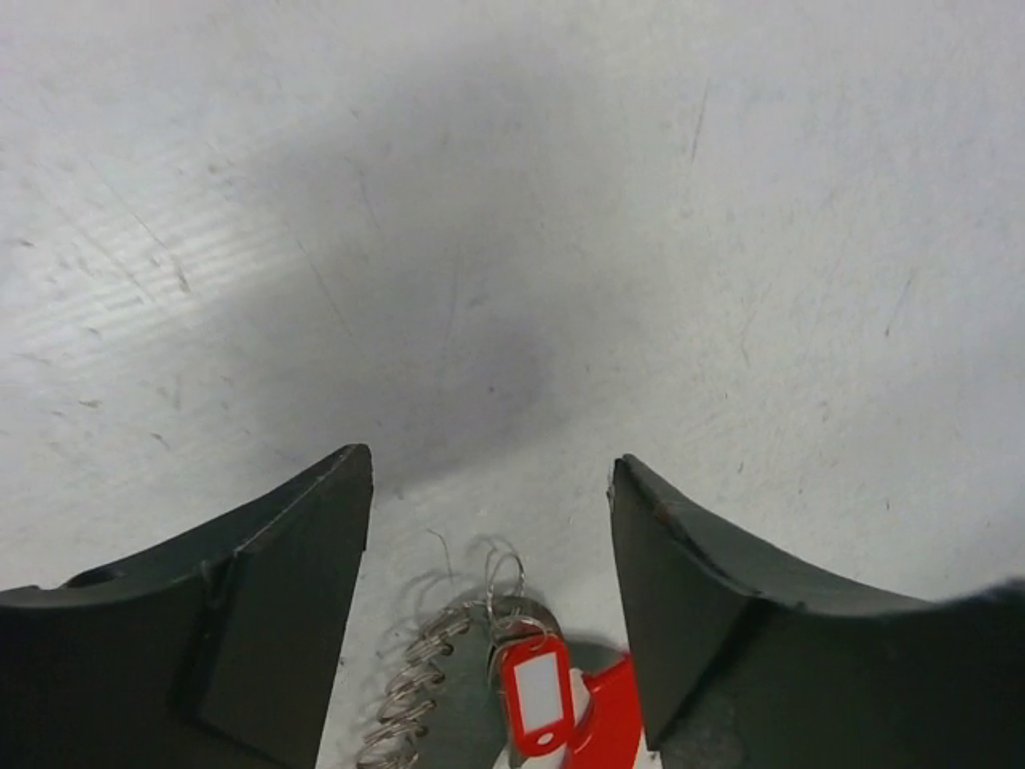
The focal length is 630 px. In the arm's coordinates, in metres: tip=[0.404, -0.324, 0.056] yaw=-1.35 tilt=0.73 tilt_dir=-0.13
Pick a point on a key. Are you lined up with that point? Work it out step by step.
Key: pixel (537, 694)
Where the gripper would land if lowered straight down: (458, 426)
Gap right in the image ≈ 0.025 m
Gap up in the image ≈ -0.095 m
Image right, in the arm's axes = (cos(yaw), sin(yaw)) = (cos(-1.35), sin(-1.35)) = (0.219, -0.976)
Image up, in the arm's axes = (-sin(yaw), cos(yaw)) = (0.976, 0.219)
Move = gap right * image right + gap up * image up = 0.025 * (0.219, -0.976) + (-0.095) * (0.976, 0.219) = (-0.087, -0.045) m
New position = tip + move = (0.404, -0.324) + (-0.087, -0.045) = (0.317, -0.369) m
Length of the move = sqrt((-0.087)^2 + (-0.045)^2) = 0.098 m
Lined up (within 0.02 m)? 0.098 >= 0.02, so no
